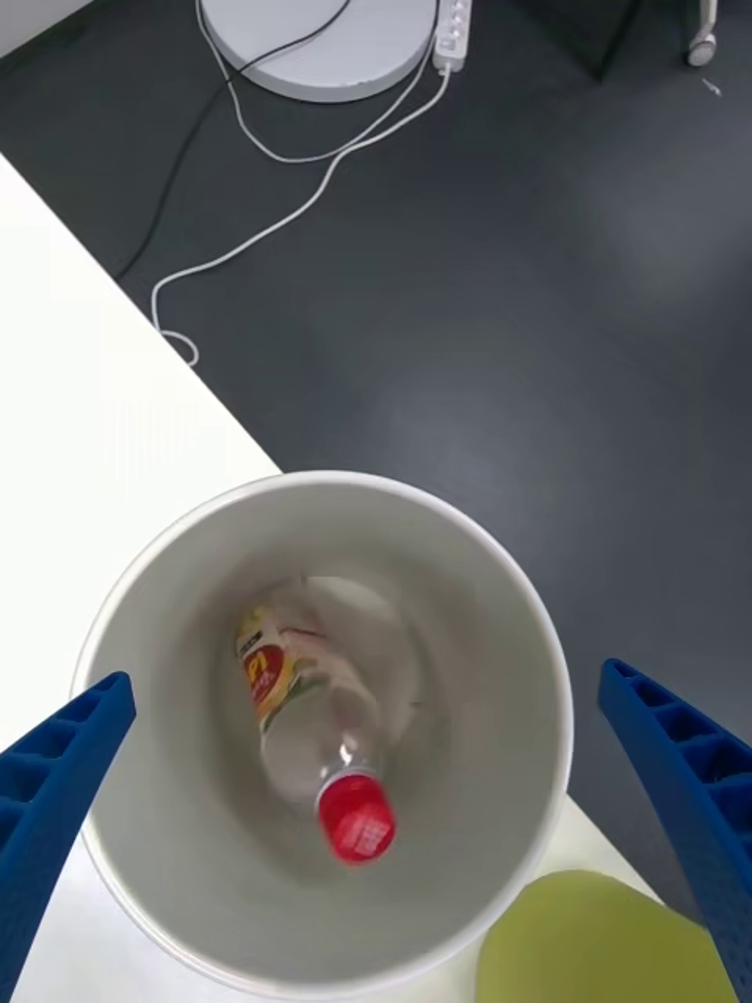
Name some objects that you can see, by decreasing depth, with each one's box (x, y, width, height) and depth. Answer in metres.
1. caster wheel: [686, 34, 32, 33]; 1.520 m
2. white power strip: [432, 0, 40, 72]; 1.448 m
3. white round base: [202, 0, 232, 102]; 1.421 m
4. yellow-green round object: [476, 871, 260, 132]; 0.363 m
5. white bucket: [74, 472, 499, 528]; 0.352 m

